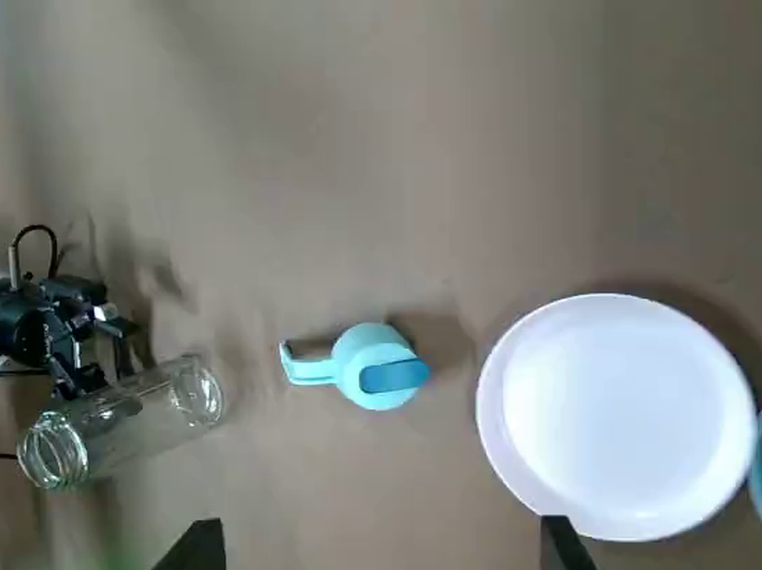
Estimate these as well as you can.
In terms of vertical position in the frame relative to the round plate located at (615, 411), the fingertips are further down.
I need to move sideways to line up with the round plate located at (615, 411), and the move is 15.1 cm to the right.
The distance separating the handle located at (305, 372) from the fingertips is 28.2 cm.
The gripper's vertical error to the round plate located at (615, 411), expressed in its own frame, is 2.8 cm down.
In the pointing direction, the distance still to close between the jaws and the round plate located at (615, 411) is 22.8 cm.
